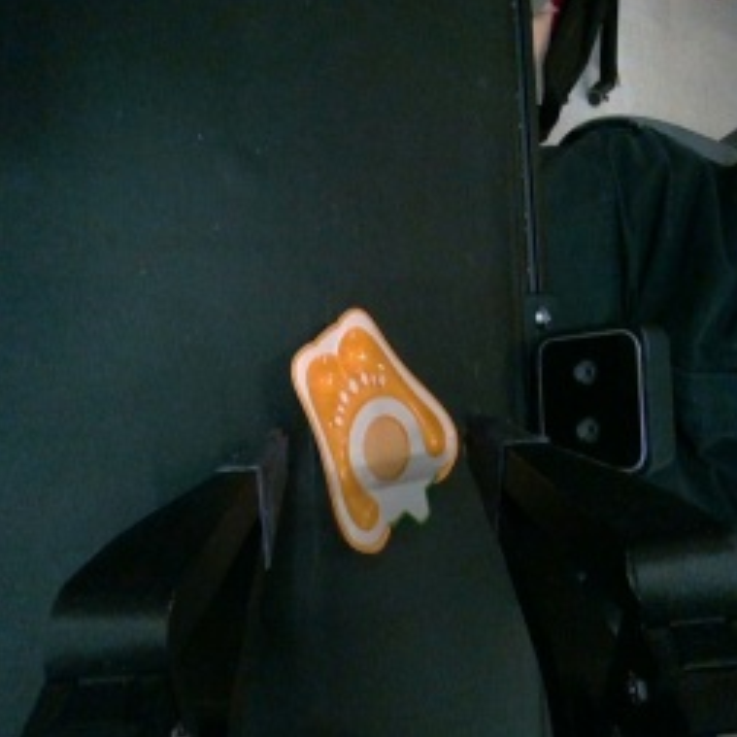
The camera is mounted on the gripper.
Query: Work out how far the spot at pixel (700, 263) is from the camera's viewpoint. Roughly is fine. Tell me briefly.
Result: Approximately 17 inches.
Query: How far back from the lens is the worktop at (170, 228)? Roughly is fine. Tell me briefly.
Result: Maybe 6 inches.
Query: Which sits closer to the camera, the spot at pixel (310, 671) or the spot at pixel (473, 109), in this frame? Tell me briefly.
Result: The spot at pixel (310, 671) is nearer.
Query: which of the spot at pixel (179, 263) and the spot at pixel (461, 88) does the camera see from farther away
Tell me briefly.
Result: The spot at pixel (461, 88), by depth.
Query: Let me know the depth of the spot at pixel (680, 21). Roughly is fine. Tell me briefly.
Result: Looks like 56 inches.
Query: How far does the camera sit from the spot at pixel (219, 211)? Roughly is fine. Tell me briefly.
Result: Its depth is about 7 inches.
